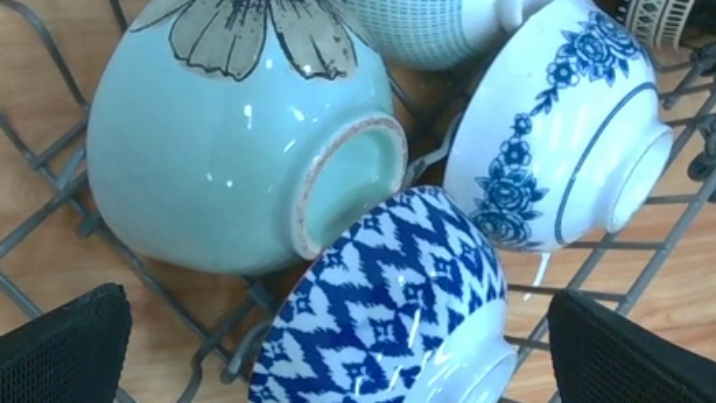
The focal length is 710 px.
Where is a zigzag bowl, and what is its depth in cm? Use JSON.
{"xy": [376, 334], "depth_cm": 21.9}
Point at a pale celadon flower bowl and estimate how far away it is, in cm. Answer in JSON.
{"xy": [226, 129], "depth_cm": 20.5}
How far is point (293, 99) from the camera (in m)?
0.208
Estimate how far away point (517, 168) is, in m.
0.266
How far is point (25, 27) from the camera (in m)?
0.275
